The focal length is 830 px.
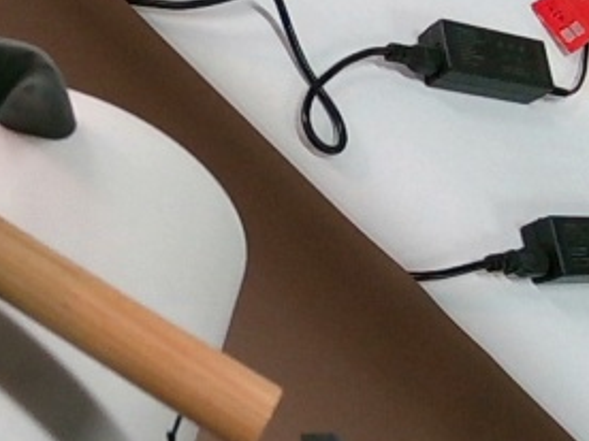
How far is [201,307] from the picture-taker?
0.517 feet

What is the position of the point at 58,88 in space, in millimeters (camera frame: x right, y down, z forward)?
(-38, -21, 128)

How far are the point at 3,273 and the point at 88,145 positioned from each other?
0.160 ft

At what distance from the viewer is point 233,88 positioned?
54.6cm

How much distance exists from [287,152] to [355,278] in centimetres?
9.4

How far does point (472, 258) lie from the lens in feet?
1.991

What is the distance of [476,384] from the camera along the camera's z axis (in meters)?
0.560

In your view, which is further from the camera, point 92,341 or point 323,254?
point 323,254

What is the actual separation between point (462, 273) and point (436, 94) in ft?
0.459

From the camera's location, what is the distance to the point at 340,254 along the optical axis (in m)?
0.536

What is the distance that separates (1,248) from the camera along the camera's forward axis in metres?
0.106

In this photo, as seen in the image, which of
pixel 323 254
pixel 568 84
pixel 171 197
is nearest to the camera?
pixel 171 197

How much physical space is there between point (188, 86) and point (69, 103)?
0.382 metres

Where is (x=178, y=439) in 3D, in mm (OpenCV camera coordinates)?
(-21, 40, 150)

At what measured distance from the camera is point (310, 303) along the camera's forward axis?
514mm

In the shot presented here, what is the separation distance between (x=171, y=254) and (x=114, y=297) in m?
0.047

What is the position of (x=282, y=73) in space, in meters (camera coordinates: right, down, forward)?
(-0.009, -0.102, 0.570)

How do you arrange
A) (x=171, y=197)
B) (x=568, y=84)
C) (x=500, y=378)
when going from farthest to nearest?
(x=568, y=84) → (x=500, y=378) → (x=171, y=197)

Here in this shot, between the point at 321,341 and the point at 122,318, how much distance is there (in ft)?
1.346

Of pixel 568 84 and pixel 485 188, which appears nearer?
pixel 485 188

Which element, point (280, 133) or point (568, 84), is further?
point (568, 84)

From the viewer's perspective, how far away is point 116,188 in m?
0.149

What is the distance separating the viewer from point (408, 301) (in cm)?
55.2
